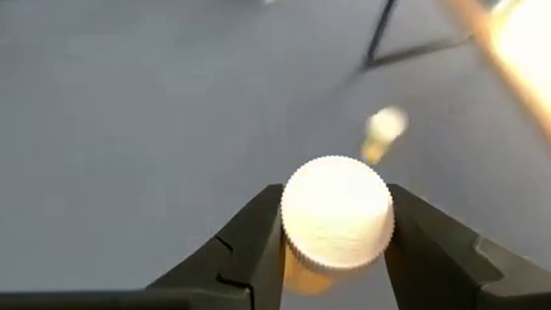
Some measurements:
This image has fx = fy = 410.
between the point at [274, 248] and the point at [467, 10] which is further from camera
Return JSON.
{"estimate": "point at [467, 10]"}
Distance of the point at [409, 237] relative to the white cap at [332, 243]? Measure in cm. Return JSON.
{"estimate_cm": 1.6}
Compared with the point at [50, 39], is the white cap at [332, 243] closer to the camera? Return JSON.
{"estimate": true}
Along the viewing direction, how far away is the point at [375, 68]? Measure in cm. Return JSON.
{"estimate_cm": 42.9}
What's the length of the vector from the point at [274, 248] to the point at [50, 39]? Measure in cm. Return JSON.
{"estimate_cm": 43.4}
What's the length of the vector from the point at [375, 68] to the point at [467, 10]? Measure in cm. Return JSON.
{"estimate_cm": 16.0}
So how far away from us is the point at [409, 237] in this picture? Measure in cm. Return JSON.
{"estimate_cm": 8.3}
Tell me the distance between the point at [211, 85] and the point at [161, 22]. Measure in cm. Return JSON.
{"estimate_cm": 9.9}
